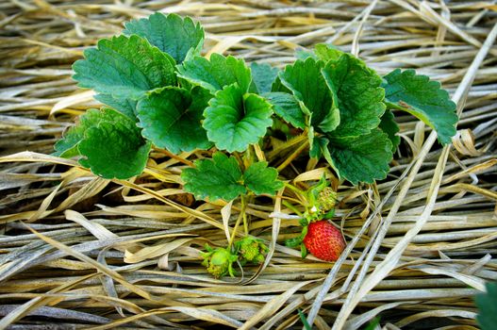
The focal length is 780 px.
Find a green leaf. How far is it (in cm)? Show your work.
Location: (124, 68)
Opposite edges: (73, 68), (173, 68)
Apparent span = 173 - 73 = 100 px
True span: about 6.9 cm
Depth = focal length * true span / apparent span = 780 * 6.9 / 100 = 53.8 cm
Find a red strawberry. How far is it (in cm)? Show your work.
Location: (324, 240)
Opposite edges: (309, 223), (338, 257)
Apparent span = sqrt((338 - 309)^2 + (257 - 223)^2) = 45 px
True span: about 3.0 cm
Depth = focal length * true span / apparent span = 780 * 3.0 / 45 = 52.0 cm
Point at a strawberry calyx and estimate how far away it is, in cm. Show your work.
Location: (219, 261)
Opposite edges: (204, 252), (235, 272)
Apparent span = sqrt((235 - 204)^2 + (272 - 252)^2) = 37 px
True span: about 2.5 cm
Depth = focal length * true span / apparent span = 780 * 2.5 / 37 = 52.7 cm
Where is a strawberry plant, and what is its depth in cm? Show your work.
Location: (241, 115)
Opposite edges: (86, 112), (454, 129)
Apparent span = sqrt((454 - 86)^2 + (129 - 112)^2) = 368 px
True span: about 25.2 cm
Depth = focal length * true span / apparent span = 780 * 25.2 / 368 = 53.4 cm
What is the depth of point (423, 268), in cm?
52.7
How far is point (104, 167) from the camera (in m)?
0.519
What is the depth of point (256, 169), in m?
0.533
